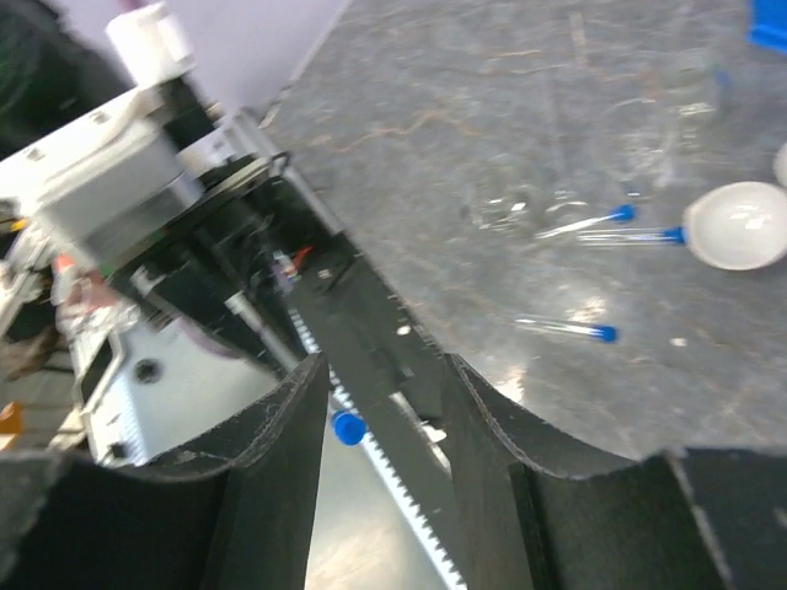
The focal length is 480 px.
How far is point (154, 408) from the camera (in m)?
0.744
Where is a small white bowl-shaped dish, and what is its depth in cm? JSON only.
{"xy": [738, 228], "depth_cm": 34.3}
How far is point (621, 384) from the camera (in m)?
0.377
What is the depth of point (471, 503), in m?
0.097
